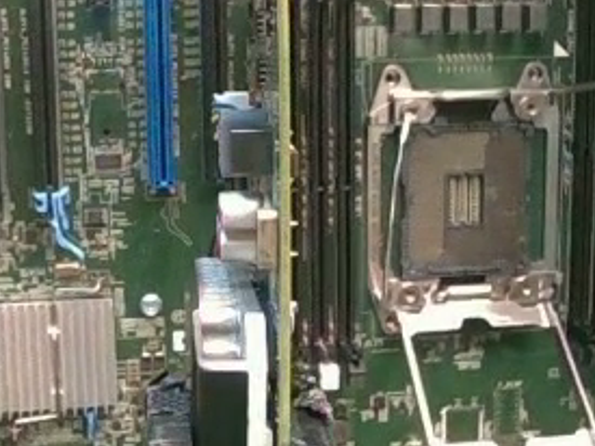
From the camera, how far is the green motherboard located at (87, 143)? Measure in centimeters.
It's roughly 30.4 cm from the lens.

what is distance of the open processor socket located at (464, 187) to the camera
Measure in centimeters.
Maybe 33.6 cm.

How far are the green motherboard located at (87, 143) and the open processor socket located at (464, 187) from each other? Measure in centimeters.
Looks like 14.4 cm.

Guess how far pixel (159, 310) is from the lens. Measure in centimeters.
Looks like 32.0 cm.

